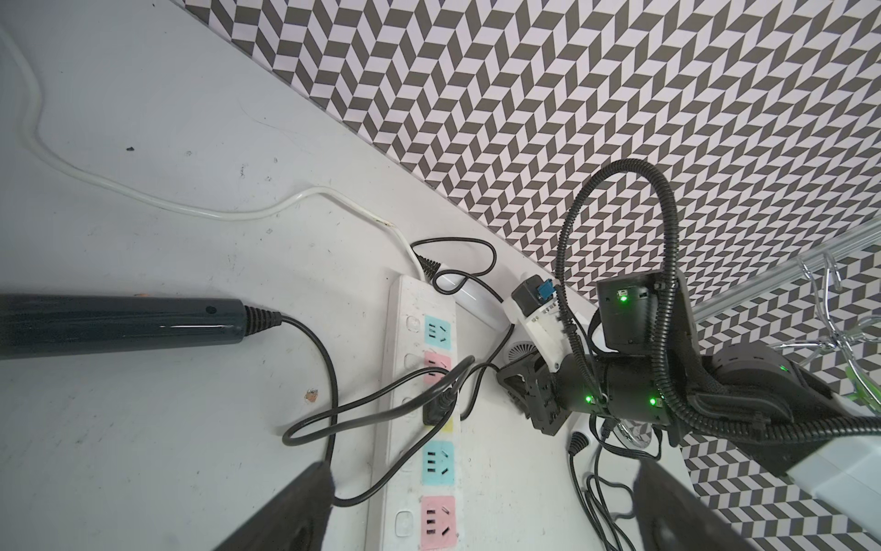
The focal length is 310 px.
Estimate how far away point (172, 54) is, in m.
0.35
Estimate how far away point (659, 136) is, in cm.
51.3
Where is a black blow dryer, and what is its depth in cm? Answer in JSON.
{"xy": [120, 324], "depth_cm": 19.0}
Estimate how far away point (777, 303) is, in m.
0.75
